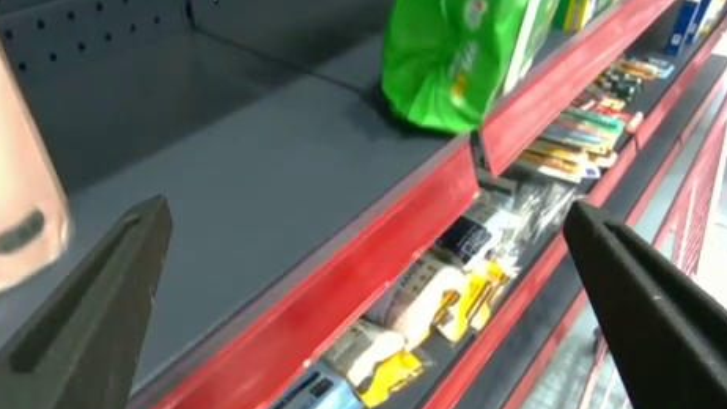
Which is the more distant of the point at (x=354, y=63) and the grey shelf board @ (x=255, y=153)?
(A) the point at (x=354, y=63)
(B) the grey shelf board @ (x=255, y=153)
A

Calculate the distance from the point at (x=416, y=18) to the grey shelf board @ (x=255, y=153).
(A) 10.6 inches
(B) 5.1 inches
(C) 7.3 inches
B

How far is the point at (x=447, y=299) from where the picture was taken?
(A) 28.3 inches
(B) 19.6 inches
A

